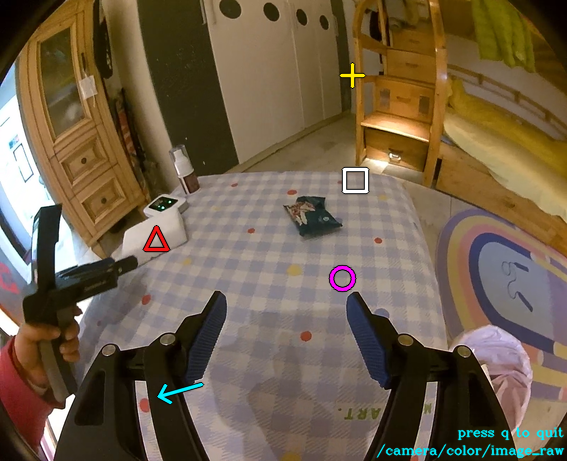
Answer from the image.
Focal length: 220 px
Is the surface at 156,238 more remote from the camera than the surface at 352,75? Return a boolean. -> False
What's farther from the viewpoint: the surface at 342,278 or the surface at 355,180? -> The surface at 355,180.
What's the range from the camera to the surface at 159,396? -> 4.5 cm.
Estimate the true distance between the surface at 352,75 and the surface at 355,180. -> 248.8 cm.
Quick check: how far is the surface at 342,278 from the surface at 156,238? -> 23.9 cm.
